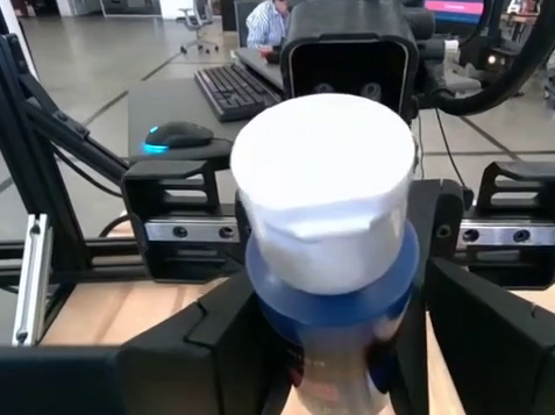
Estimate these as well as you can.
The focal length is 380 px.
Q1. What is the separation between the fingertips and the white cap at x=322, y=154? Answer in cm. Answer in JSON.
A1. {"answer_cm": 5.7}

